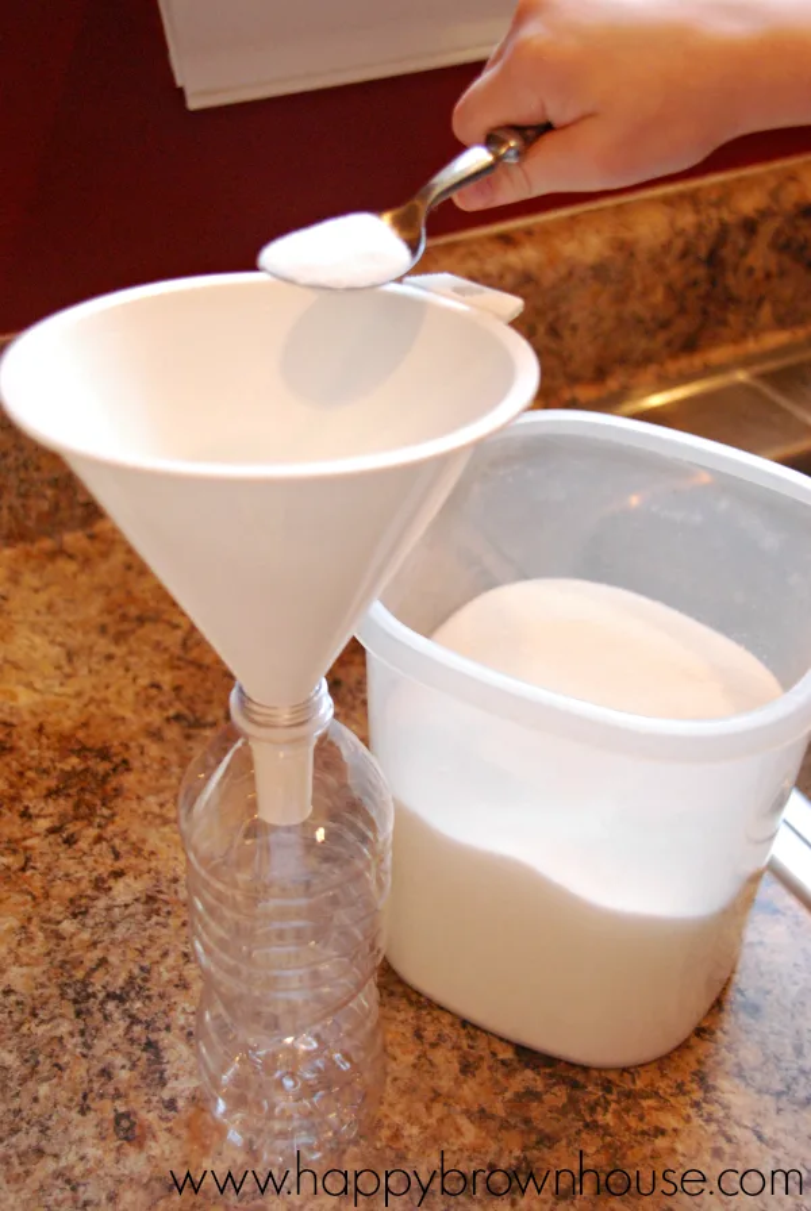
Estimate how far from the lens the metal spoon at (388, 229) is. Give it in centimeters.
51.6
What's the depth of the point at (315, 193) in this frame? Give it in centimeters.
75.9
Tell me the distance from the viewpoint to the funnel spout at (283, 750). Give it in centimeters.
52.2
the clear plastic water bottle at (289, 934) further than 150 centimetres from cam
Answer yes or no.
No
Which one is less deep in the scene, the point at (73, 694) or the point at (727, 2)?
point at (727, 2)
Report the depth value at the point at (145, 49). Give it in centimeters.
68.2
